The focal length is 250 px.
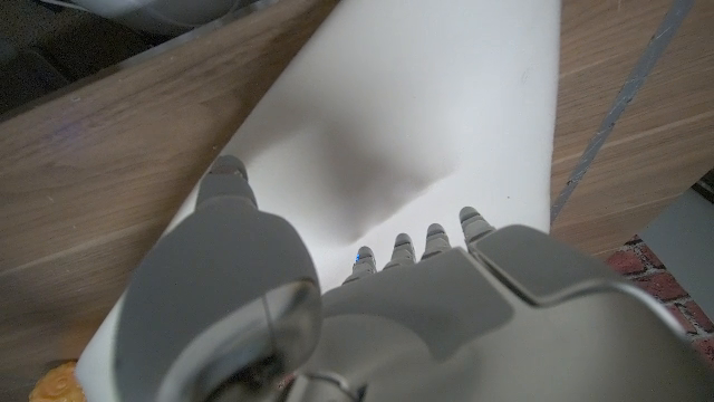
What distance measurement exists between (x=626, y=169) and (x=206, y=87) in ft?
1.561

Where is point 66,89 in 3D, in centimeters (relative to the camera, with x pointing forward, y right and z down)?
(15.7, -17.9, -6.8)

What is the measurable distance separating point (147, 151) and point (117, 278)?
0.204 meters

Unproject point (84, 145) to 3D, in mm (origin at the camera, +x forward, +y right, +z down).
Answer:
(179, -192, -41)

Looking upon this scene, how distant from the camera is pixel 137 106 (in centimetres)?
16.7

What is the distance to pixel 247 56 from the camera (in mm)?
158

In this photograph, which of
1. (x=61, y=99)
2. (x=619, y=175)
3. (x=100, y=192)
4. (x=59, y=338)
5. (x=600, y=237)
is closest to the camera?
(x=61, y=99)

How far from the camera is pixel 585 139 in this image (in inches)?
10.53

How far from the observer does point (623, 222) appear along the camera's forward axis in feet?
1.426

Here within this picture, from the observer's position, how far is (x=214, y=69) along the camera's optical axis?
160 mm

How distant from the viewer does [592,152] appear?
286 millimetres

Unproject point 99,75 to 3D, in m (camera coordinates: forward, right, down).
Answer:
(0.155, -0.157, -0.076)

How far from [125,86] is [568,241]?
0.628 m

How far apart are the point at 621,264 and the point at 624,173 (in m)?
0.505

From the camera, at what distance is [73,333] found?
37.5 centimetres

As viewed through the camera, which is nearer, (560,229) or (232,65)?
(232,65)

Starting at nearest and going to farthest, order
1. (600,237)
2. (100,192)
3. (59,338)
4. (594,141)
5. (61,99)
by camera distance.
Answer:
(61,99) < (100,192) < (594,141) < (59,338) < (600,237)

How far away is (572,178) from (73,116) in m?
0.489

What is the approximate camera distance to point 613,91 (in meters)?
0.229

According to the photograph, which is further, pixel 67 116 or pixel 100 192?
pixel 100 192

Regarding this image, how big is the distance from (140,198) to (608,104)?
444 millimetres

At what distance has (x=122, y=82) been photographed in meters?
0.156

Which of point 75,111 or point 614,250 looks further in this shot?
point 614,250
